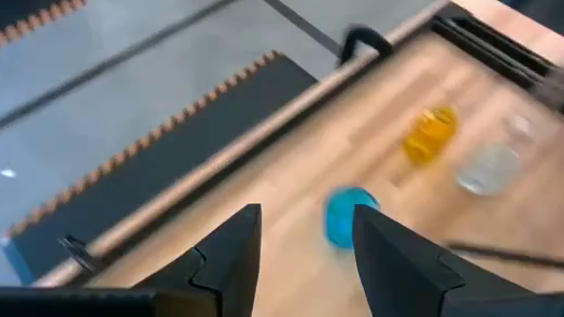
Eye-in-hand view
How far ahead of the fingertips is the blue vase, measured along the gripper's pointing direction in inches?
11.6
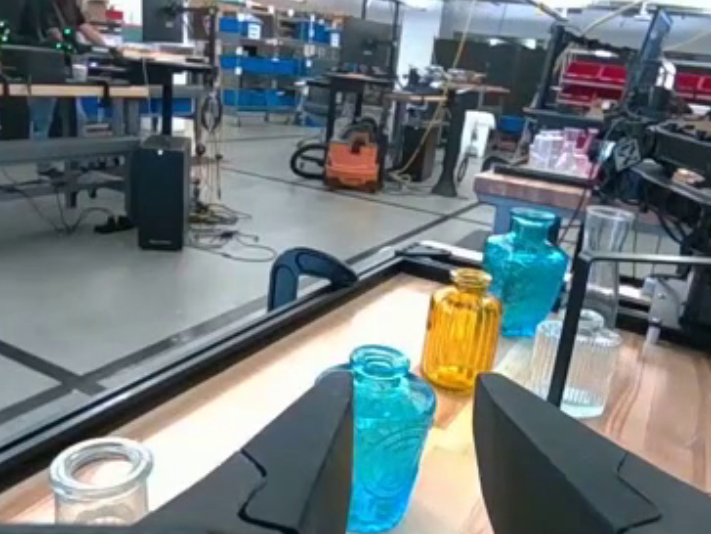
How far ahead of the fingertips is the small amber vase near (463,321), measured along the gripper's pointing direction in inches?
15.1
